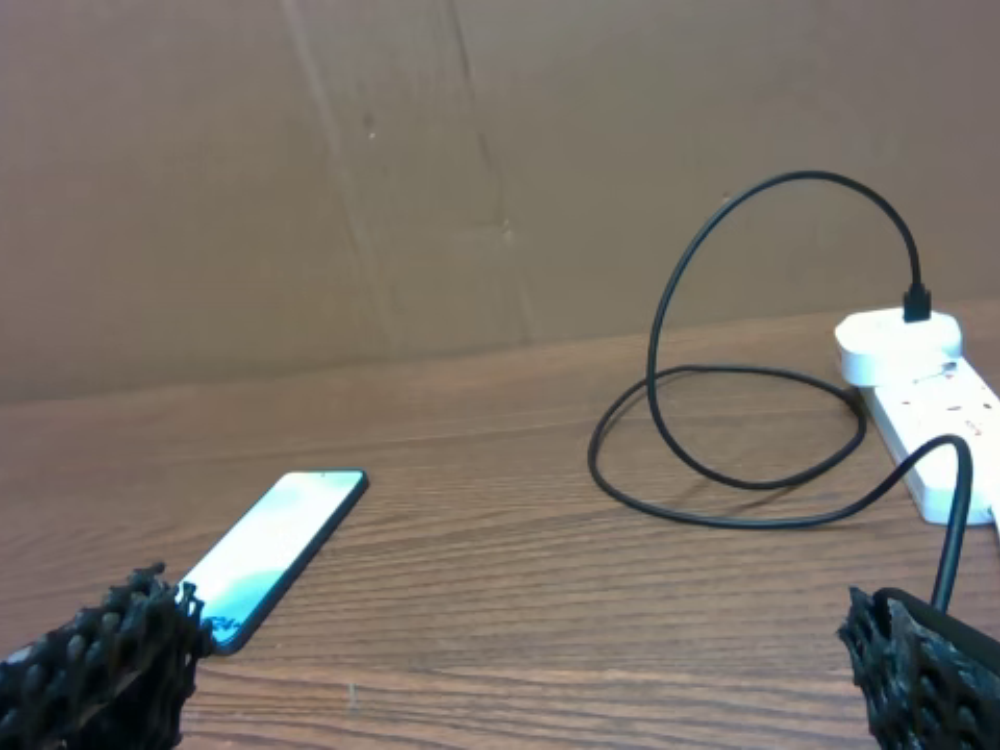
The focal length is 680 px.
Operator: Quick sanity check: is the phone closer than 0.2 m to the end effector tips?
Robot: No
